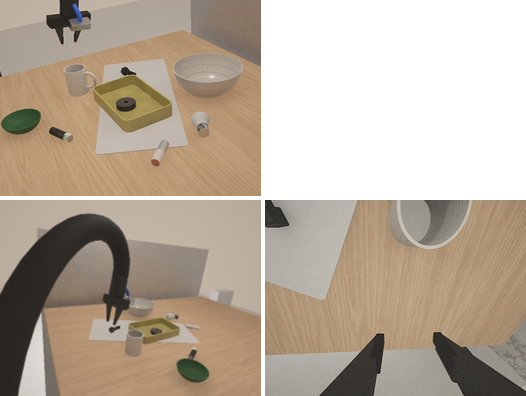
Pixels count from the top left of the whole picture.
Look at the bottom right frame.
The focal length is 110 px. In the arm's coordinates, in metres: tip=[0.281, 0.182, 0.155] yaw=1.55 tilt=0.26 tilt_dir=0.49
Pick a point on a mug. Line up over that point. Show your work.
Mug: pixel (427, 221)
Where the gripper would land: (391, 283)
Error right in the image ≈ 0.057 m
Error up in the image ≈ 0.094 m
Image right, in the arm's axes = (cos(yaw), sin(yaw)) = (cos(1.55), sin(1.55)) = (0.021, 1.000)
Image up, in the arm's axes = (-sin(yaw), cos(yaw)) = (-1.000, 0.021)
Move = error right × image right + error up × image up = 0.057 × (0.021, 1.000) + 0.094 × (-1.000, 0.021) = (-0.093, 0.059) m
Target = tip + move = (0.281, 0.182) + (-0.093, 0.059) = (0.188, 0.241) m
Distance to move = √((-0.093)² + 0.059²) = 0.110 m
Lined up before the move (within 0.02 m)? 0.110 ≥ 0.02, so no
